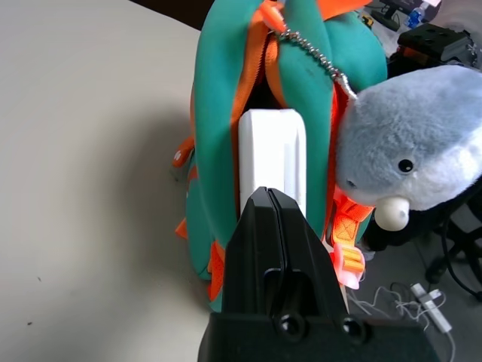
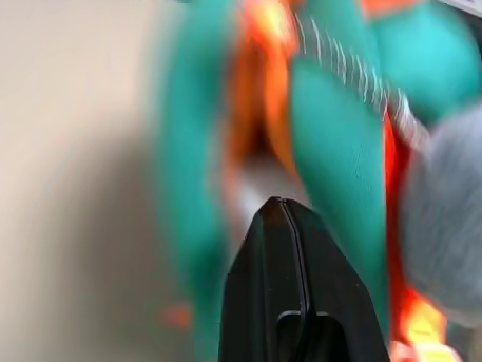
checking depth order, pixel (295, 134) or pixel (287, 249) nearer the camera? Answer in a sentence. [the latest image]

From the camera's viewpoint, the closer of pixel (295, 134) and pixel (287, 249) is pixel (287, 249).

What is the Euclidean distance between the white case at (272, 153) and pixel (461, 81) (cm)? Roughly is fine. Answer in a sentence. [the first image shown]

Between the white case at (272, 153) and pixel (461, 81), the distance is 10 cm.

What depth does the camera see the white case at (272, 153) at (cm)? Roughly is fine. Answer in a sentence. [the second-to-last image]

The photo places the white case at (272, 153) at a depth of 15 cm.

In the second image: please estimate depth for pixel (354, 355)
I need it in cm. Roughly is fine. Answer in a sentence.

As far as I can tell, pixel (354, 355) is 8 cm from the camera.

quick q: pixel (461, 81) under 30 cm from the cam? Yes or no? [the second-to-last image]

yes

